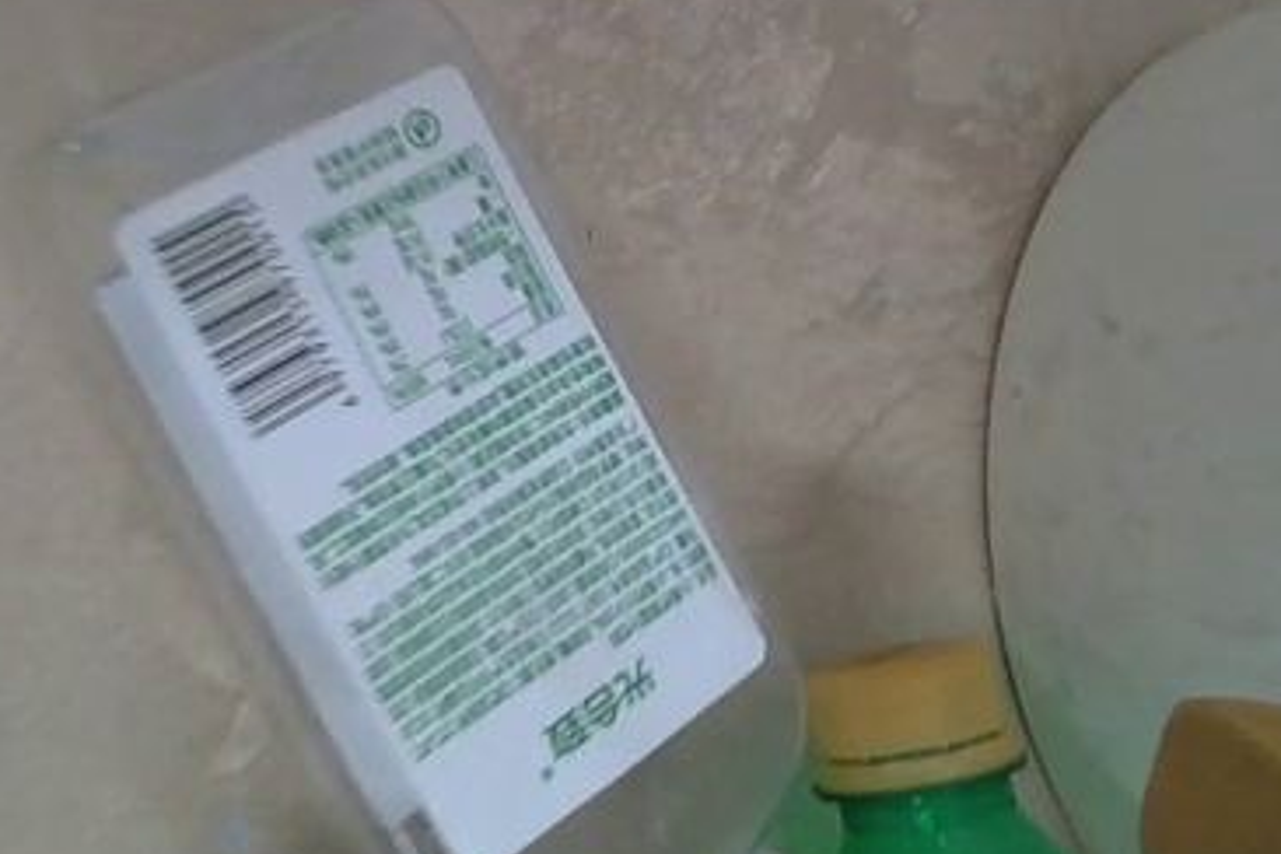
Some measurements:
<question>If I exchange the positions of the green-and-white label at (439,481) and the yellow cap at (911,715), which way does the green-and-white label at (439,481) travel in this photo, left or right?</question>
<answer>right</answer>
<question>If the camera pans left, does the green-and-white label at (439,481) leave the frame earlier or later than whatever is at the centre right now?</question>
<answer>later</answer>
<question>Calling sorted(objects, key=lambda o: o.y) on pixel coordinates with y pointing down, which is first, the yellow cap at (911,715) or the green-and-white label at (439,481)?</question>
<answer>the green-and-white label</answer>
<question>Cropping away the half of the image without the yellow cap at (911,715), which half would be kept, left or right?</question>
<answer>right</answer>
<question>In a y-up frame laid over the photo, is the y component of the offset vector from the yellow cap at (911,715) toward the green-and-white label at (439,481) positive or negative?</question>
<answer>positive</answer>
